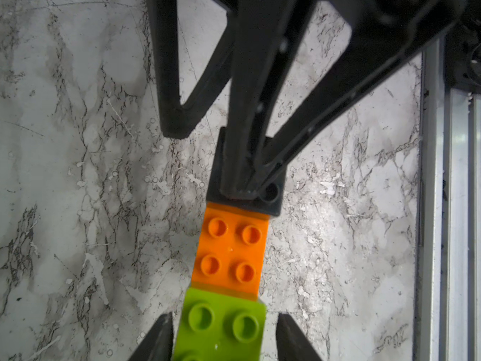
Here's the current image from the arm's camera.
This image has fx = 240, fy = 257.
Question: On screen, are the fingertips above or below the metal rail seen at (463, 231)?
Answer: Below.

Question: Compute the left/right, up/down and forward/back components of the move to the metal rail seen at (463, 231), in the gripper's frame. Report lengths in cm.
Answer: 25.5 right, 6.2 down, 14.3 forward

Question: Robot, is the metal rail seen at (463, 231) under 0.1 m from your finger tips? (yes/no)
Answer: No.

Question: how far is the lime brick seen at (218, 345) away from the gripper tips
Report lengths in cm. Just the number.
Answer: 1.5

